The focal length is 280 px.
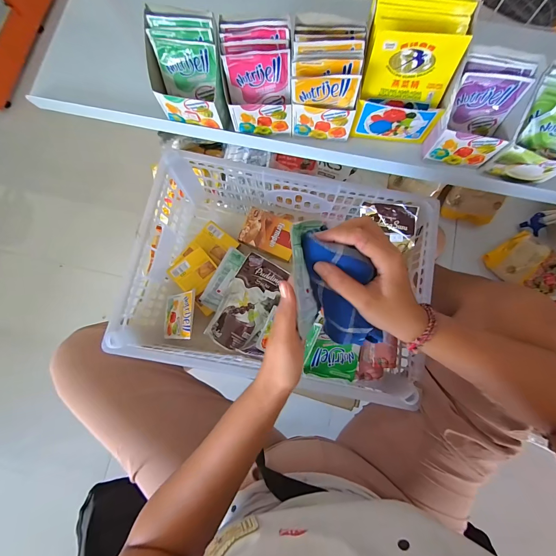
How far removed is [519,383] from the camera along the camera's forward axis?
26.5 centimetres

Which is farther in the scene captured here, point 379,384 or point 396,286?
point 379,384

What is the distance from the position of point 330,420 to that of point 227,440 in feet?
2.101

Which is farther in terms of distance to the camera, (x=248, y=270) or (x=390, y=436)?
(x=248, y=270)

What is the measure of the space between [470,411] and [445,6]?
0.459 m

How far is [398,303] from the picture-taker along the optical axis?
26.7 cm

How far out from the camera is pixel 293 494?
1.094 ft

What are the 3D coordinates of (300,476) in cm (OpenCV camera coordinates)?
(2.9, 24.1, 35.0)

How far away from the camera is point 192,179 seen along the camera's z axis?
511 mm

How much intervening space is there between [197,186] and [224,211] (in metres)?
0.072

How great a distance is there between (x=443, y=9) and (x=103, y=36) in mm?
564

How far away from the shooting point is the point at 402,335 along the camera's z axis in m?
0.282

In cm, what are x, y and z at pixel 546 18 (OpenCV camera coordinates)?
(97.7, -94.7, 95.3)

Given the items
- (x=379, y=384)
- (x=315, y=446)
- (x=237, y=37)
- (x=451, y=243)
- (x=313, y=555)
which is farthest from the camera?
(x=451, y=243)

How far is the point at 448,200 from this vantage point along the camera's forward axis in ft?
2.521

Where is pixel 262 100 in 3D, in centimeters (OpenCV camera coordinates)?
(-2.0, -23.6, 37.1)

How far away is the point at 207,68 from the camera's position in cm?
35.2

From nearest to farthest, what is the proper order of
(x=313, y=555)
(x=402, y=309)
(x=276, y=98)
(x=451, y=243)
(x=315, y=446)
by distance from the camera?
(x=313, y=555), (x=402, y=309), (x=276, y=98), (x=315, y=446), (x=451, y=243)

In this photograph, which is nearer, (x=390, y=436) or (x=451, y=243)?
(x=390, y=436)

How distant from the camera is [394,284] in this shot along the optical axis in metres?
0.263

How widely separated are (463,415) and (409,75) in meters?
0.415

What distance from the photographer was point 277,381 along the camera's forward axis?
10.37 inches

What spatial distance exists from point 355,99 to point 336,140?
6.7 cm
